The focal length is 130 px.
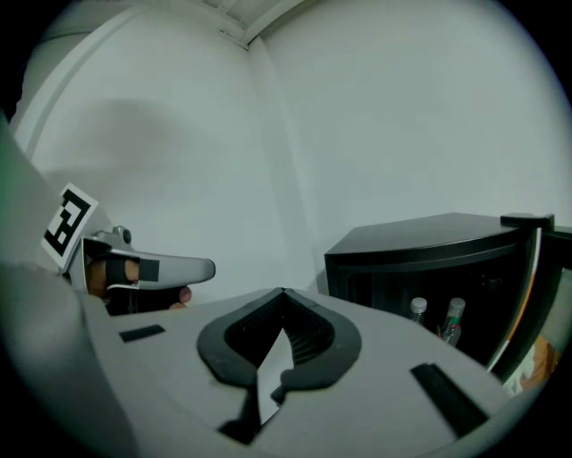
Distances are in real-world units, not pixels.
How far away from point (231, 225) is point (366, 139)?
60.5 centimetres

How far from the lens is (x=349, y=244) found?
0.246 meters

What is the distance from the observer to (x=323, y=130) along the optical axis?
0.504 meters

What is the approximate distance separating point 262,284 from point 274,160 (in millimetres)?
573

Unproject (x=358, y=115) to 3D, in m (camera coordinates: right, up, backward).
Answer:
(0.289, 0.430, -0.409)

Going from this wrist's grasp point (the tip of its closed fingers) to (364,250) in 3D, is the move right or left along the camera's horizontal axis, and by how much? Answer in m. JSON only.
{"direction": "right", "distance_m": 0.126}

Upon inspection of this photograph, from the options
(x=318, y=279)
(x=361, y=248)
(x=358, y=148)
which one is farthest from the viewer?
(x=318, y=279)

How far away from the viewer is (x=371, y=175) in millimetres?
434

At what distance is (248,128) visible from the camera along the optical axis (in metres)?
0.591

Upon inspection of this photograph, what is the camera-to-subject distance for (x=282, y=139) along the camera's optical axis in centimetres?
57.6

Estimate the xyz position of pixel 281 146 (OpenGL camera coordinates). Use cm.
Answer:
(-2.2, 36.9, -58.5)

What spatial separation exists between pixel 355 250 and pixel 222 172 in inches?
19.97

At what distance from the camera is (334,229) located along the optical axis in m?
0.548

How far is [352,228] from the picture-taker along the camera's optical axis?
506 millimetres

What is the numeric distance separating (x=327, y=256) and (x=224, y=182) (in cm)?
45.0

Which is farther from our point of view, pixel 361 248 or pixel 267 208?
pixel 267 208

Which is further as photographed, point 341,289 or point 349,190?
point 349,190

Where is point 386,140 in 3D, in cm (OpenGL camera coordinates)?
(36.5, 30.3, -37.5)

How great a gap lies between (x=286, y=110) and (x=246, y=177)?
0.432 metres

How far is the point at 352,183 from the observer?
18.91 inches

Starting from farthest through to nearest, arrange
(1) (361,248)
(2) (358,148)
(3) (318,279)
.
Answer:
(3) (318,279), (2) (358,148), (1) (361,248)

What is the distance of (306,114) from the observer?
535 mm

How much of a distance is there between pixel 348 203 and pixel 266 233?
1.209 feet

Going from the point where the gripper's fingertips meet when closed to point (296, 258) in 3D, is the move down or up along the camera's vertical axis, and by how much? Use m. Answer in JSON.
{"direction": "down", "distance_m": 0.104}

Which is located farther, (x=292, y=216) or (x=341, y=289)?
(x=292, y=216)

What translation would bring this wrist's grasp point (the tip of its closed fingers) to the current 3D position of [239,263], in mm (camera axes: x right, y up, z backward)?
(-169, -94, -377)

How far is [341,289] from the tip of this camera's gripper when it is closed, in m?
0.153
